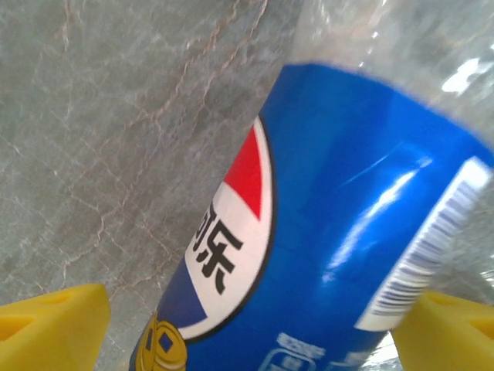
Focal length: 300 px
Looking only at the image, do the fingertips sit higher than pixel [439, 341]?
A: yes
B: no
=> A: yes
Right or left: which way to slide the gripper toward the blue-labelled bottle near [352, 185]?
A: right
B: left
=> A: right
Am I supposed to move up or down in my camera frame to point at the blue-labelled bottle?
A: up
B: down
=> A: up
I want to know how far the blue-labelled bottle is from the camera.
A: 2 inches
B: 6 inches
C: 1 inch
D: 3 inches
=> A: 2 inches
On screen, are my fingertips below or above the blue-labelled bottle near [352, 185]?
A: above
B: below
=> B: below
